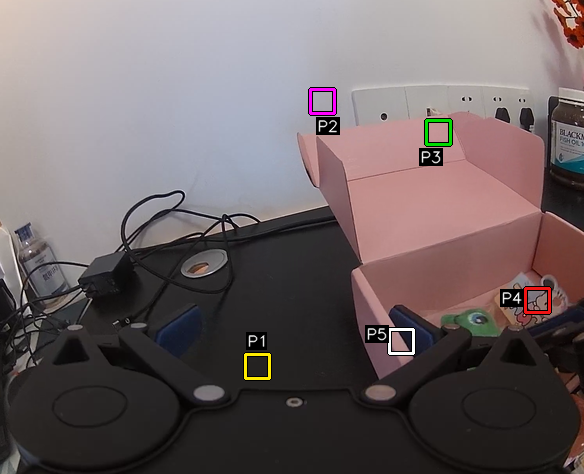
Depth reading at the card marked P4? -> 14.1cm
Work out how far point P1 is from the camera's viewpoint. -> 18.6cm
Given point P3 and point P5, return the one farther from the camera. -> Point P3
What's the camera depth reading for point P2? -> 37.6cm
